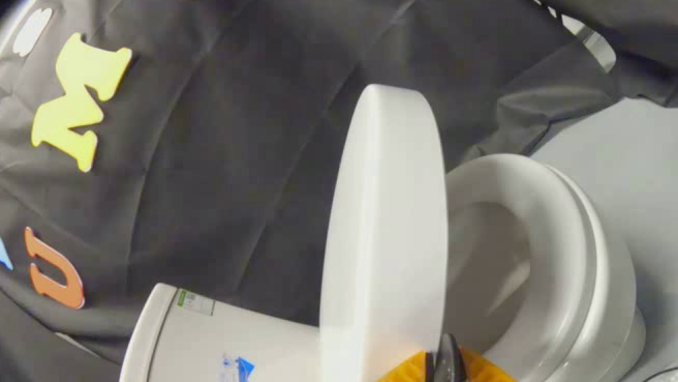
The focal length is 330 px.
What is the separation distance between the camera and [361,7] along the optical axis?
82.3 centimetres

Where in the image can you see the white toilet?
[576,300]

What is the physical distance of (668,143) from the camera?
1.575ft

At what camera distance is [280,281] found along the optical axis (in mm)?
1159

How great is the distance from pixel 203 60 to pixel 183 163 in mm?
341

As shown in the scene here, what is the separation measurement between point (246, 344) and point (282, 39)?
85.0 cm

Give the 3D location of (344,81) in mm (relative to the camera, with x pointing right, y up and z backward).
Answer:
(-2, 367, -935)

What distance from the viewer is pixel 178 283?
3.485 ft

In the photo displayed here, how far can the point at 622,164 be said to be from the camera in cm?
59.2

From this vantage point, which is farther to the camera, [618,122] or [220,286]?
[220,286]

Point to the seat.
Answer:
(540, 259)

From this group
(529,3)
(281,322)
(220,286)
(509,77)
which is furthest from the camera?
(220,286)

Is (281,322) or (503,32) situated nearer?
(281,322)

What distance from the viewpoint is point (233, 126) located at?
36.72 inches

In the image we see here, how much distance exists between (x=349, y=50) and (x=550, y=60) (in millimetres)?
612

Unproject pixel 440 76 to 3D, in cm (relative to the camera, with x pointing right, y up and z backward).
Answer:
(28.3, 40.7, -92.5)

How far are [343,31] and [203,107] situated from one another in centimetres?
46.2

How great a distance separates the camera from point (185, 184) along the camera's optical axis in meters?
0.958

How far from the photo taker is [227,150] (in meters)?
0.956
